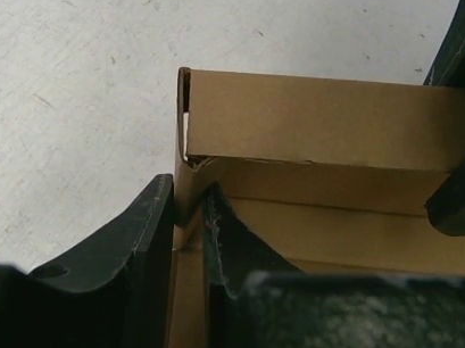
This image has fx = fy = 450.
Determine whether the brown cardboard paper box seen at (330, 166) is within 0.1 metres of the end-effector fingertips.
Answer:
Yes.
